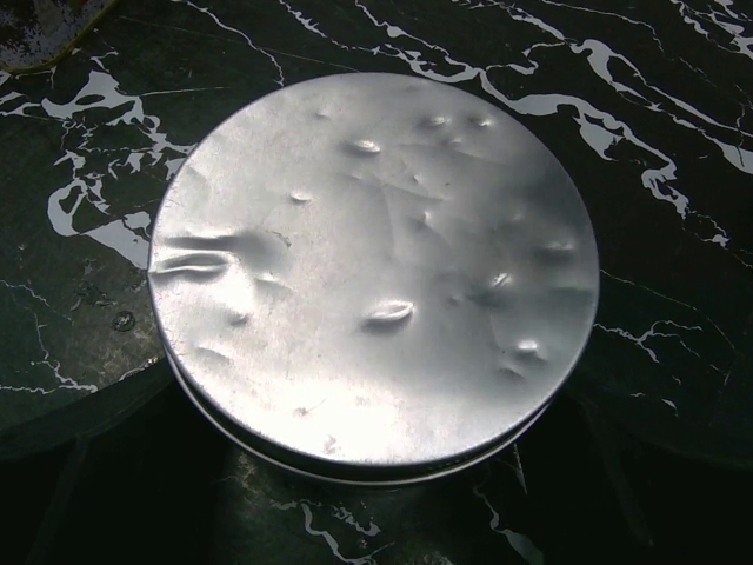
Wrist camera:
- What does the round dented silver lid measure across? Use m. A rough figure will do. Number only.
= 0.08
- Camera distance of the round dented silver lid? Use m. A rough figure will do. Number only.
= 0.09
